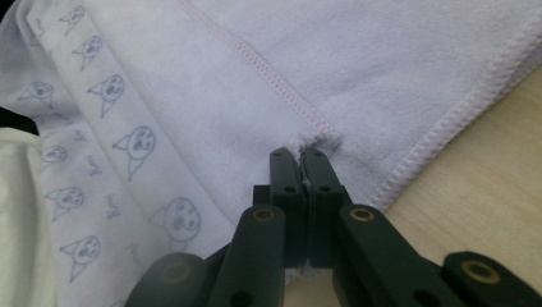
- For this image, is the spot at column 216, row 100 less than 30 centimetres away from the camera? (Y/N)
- Y
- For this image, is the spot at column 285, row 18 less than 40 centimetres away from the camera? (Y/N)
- Y
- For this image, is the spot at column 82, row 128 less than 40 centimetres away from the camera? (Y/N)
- Y
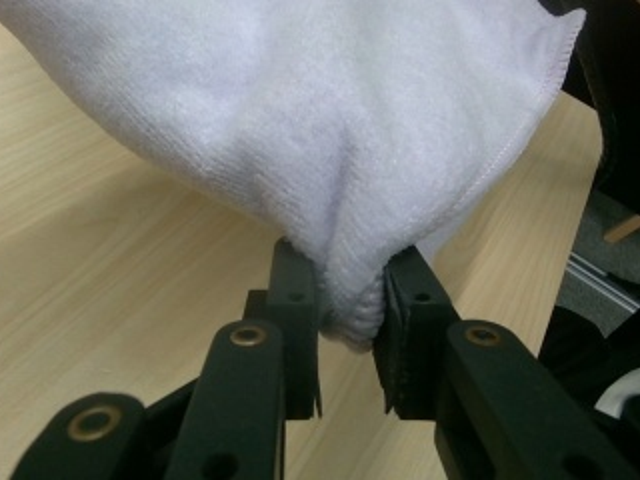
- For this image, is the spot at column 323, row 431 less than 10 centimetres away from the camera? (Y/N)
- N
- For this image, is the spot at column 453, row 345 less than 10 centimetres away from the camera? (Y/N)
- Y
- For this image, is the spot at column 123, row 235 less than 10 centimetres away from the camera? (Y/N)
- N
